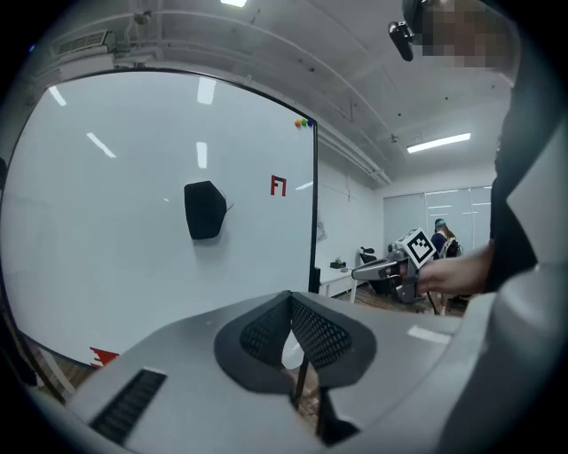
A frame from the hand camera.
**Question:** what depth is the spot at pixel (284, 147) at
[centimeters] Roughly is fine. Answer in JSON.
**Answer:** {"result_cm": 39}

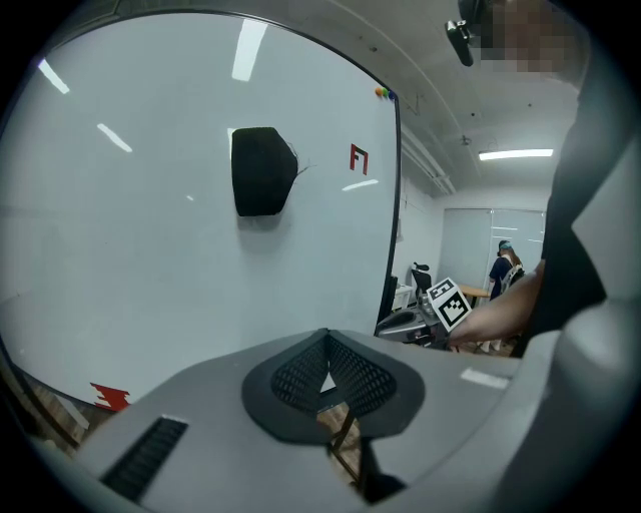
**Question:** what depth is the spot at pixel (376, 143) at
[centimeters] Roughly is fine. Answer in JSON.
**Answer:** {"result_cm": 30}

